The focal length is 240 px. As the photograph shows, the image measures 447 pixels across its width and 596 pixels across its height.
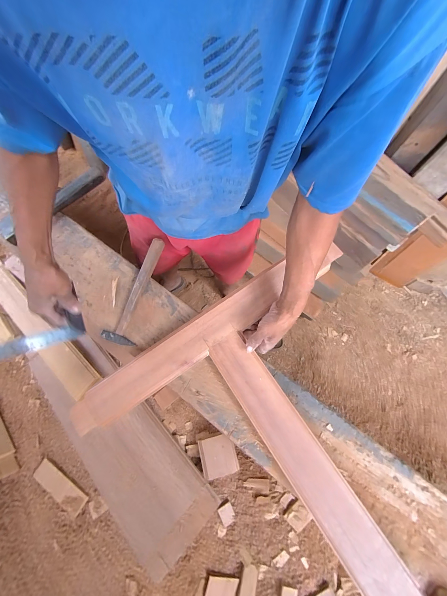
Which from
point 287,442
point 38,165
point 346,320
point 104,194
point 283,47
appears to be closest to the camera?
point 283,47

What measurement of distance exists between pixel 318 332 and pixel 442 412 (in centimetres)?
65.6

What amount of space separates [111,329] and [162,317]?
12.5 cm

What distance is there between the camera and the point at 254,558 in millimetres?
590

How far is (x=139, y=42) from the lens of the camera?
0.166 m

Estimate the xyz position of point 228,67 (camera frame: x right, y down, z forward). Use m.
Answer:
(0.003, -0.183, 0.181)

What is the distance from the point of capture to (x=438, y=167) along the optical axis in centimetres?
80.4

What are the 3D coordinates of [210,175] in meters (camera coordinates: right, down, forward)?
(-0.018, -0.163, 0.306)

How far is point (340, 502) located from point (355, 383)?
2.694 feet

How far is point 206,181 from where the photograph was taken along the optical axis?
0.319 meters

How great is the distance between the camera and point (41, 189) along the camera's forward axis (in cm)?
37.6

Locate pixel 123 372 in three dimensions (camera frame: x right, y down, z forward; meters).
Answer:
(-0.224, 0.164, 0.522)

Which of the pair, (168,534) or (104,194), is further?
(104,194)

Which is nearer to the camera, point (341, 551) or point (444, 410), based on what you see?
point (341, 551)

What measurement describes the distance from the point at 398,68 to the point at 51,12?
256mm

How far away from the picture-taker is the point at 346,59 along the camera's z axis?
0.177 metres

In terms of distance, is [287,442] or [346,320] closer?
[287,442]

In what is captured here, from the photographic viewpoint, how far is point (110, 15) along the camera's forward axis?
0.501 feet

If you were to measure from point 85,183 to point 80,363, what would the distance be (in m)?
0.525

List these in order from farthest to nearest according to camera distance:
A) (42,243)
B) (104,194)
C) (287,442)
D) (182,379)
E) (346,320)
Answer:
1. (104,194)
2. (346,320)
3. (182,379)
4. (287,442)
5. (42,243)

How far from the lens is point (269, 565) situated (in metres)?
0.591

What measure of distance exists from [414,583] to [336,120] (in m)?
0.713

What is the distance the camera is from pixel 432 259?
103.6 cm
